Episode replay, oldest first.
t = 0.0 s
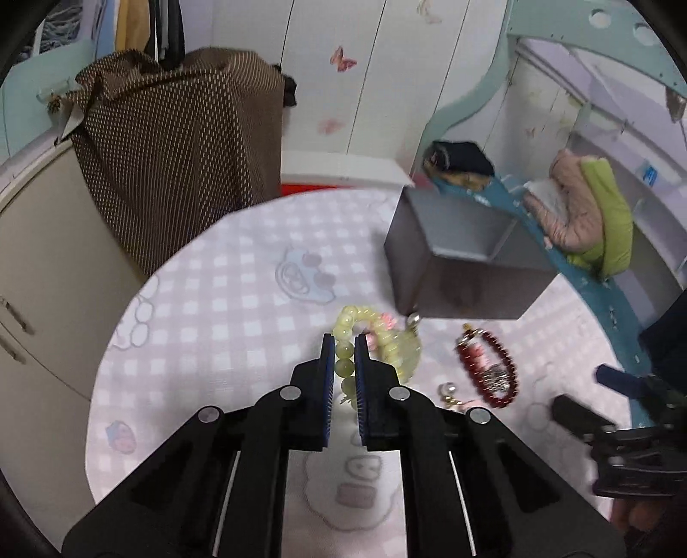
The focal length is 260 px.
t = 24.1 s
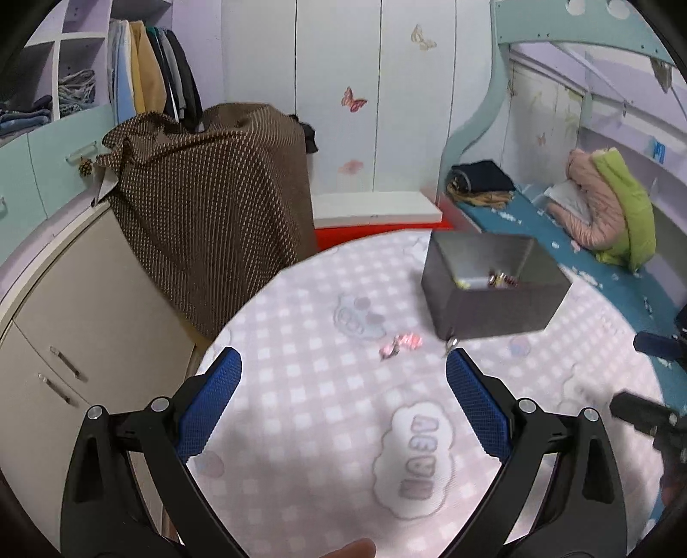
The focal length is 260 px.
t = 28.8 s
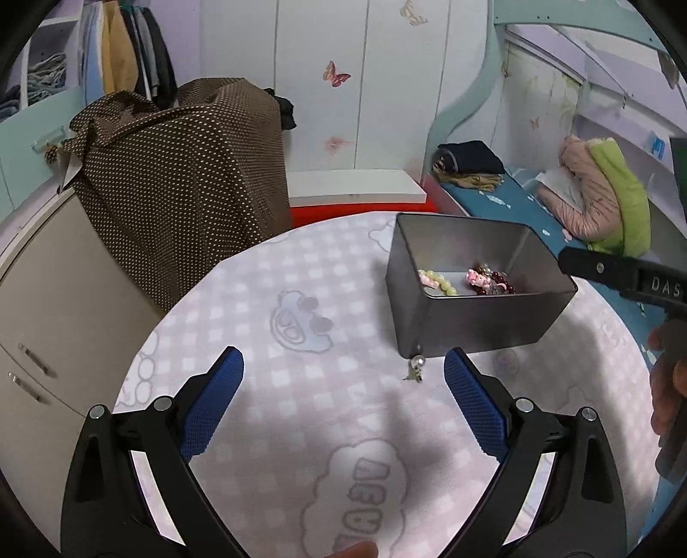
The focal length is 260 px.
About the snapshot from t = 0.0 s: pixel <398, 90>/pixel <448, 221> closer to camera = Pixel <448, 221>
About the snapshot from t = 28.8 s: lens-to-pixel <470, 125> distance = 45 inches
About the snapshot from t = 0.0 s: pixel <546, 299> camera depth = 10 inches
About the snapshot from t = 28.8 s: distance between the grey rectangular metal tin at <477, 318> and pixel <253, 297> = 7 inches
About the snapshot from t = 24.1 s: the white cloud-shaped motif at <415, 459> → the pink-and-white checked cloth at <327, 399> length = 3 inches
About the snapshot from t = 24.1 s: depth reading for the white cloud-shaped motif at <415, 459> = 6 inches
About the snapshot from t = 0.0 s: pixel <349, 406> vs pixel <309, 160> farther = Pixel <309, 160>
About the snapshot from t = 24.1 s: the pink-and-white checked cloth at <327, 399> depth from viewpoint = 8 inches
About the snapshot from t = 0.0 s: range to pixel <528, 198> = 45 inches
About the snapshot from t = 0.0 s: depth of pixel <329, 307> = 8 inches
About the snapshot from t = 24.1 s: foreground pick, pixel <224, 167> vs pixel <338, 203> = Pixel <224, 167>
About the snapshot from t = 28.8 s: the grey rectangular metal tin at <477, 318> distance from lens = 6 inches
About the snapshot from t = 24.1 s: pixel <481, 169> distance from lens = 45 inches
